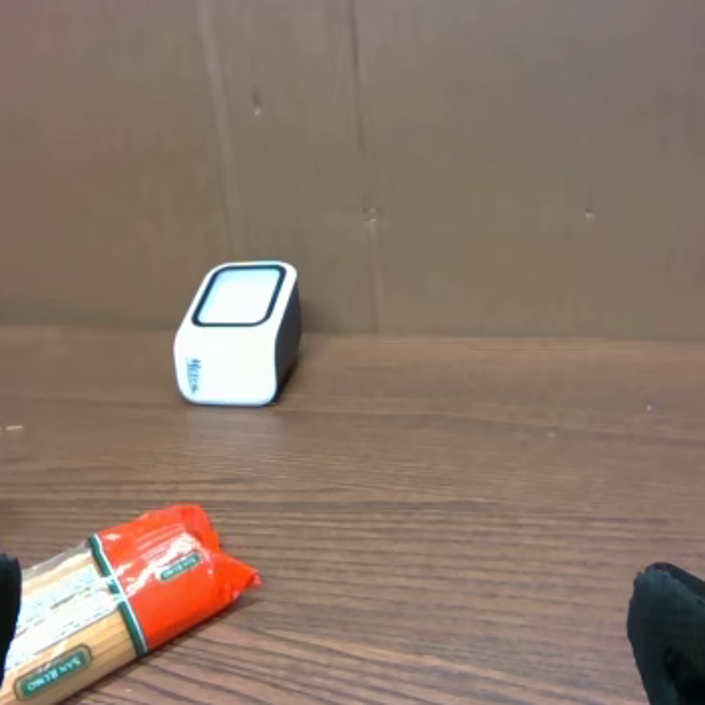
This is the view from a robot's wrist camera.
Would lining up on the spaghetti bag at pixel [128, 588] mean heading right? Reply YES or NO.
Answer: NO.
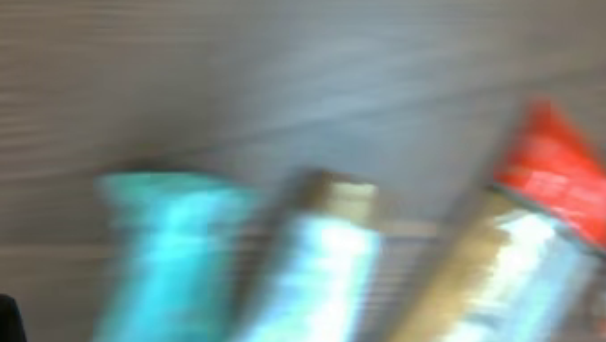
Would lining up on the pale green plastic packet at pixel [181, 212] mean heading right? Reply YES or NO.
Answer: NO.
